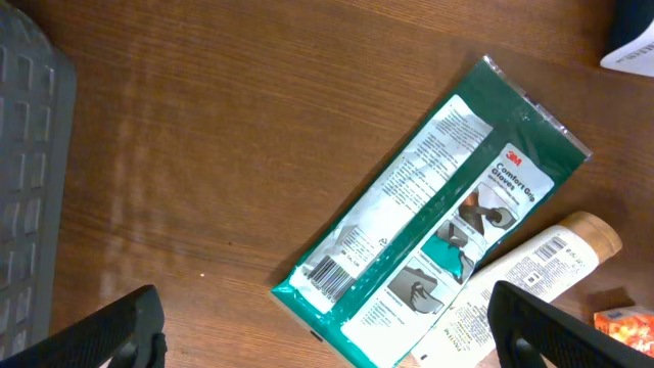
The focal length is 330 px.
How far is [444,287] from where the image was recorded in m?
0.316

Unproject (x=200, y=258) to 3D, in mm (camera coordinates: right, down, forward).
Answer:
(-125, 72, 325)

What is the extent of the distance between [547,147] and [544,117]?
3.0cm

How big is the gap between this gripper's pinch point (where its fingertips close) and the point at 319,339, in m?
0.260

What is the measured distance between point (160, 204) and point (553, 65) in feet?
1.361

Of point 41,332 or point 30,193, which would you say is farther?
point 41,332

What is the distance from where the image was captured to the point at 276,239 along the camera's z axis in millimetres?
327

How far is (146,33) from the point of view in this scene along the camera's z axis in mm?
313

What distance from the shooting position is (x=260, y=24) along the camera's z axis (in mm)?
317

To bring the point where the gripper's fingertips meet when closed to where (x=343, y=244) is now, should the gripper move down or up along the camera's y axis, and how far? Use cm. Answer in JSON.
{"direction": "down", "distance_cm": 2.5}

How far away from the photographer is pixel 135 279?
0.323 m

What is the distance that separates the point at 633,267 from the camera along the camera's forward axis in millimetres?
346

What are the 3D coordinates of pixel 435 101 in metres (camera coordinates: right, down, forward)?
(0.107, -0.082, 0.329)

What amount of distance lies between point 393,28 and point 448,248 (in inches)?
8.68

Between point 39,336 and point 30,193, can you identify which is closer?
point 30,193

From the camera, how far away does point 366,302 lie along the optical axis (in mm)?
318

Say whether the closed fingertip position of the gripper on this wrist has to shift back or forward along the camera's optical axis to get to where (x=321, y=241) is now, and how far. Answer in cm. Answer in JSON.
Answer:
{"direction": "forward", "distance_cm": 23.0}

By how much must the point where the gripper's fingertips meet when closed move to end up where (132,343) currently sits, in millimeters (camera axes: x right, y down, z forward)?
(-48, 6, -14)

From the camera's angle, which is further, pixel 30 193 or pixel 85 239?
pixel 85 239

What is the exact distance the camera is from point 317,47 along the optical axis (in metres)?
0.321

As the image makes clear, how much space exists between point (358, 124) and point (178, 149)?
0.176 m

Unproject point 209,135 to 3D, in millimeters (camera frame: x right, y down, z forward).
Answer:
(-114, -47, 320)

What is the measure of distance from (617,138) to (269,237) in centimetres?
37.1

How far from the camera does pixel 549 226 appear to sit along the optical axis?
33.9 centimetres

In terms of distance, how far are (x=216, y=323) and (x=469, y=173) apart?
0.289 metres
